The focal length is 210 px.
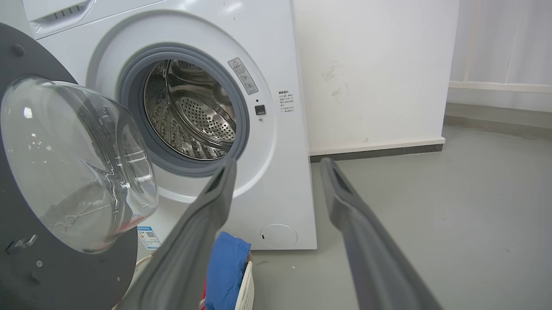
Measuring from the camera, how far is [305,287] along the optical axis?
1.950 ft

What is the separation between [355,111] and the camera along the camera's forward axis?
1.043 metres

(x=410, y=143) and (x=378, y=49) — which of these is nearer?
(x=378, y=49)

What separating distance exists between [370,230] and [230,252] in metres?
0.514

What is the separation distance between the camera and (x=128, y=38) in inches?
18.13

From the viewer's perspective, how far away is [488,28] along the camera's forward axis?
1.143 metres

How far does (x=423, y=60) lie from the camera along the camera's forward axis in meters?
0.907

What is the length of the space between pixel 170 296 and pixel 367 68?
1.086 m

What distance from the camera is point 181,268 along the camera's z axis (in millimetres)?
61

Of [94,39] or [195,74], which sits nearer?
[94,39]

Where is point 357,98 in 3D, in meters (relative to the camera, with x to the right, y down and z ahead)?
(0.399, -0.259, 1.015)

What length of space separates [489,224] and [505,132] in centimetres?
80.5

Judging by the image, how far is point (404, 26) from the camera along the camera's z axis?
0.858 metres

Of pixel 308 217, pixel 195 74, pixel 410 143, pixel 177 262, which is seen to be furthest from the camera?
pixel 410 143

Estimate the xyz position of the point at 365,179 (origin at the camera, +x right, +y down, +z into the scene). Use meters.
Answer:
(0.423, 0.122, 0.990)

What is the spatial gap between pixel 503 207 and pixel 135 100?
3.998ft

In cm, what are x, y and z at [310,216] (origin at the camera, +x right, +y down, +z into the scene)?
(10.2, 17.8, 60.2)

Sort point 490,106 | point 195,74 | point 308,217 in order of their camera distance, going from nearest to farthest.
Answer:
point 308,217
point 195,74
point 490,106

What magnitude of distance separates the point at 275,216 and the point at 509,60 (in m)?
1.601

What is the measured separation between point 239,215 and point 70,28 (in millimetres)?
608

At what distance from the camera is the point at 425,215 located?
29.28 inches

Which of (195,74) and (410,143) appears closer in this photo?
(195,74)

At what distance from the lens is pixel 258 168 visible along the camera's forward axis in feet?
1.853
